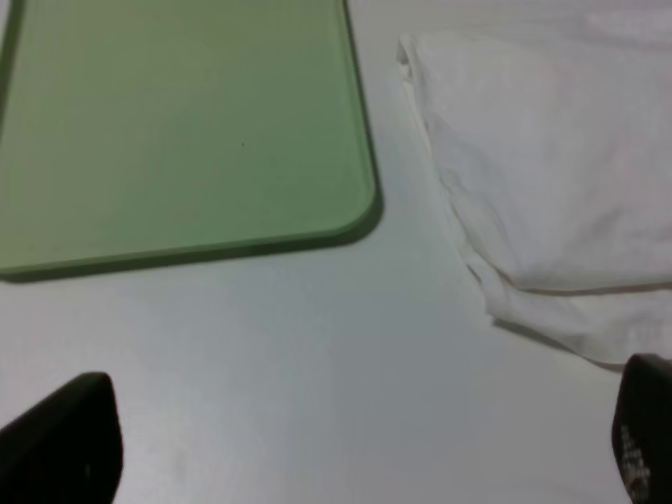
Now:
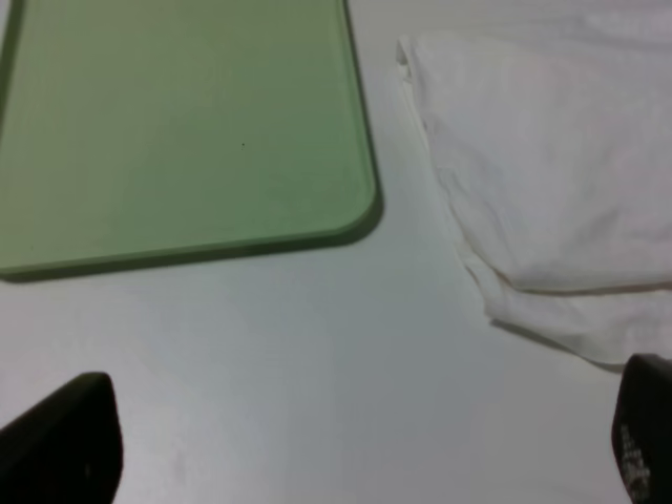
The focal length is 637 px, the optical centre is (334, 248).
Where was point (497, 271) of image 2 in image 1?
[499, 271]
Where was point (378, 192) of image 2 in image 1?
[378, 192]
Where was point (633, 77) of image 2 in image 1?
[634, 77]
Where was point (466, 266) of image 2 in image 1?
[467, 265]
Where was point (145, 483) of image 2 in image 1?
[145, 483]
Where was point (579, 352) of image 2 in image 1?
[580, 352]
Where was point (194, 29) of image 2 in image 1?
[194, 28]
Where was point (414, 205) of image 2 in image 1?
[415, 204]
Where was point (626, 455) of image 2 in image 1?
on the gripper
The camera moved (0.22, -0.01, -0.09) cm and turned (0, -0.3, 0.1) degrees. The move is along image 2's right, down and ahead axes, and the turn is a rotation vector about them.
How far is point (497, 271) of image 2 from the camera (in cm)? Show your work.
Match in image 1: (499, 271)
Lens distortion: small
Without the rotation = (499, 271) rotated by (0, 0.3, -0.1) degrees = (503, 271)
Shift in x = 503 − 497 = 6 px, too small to triangulate
Depth by eye ≈ 27.3 cm
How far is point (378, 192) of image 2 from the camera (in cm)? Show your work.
Match in image 1: (378, 192)
Lens distortion: small
Without the rotation = (378, 192) rotated by (0, 0.3, -0.1) degrees = (381, 192)
Shift in x = 381 − 378 = 3 px, too small to triangulate
Depth by eye ≈ 31.0 cm
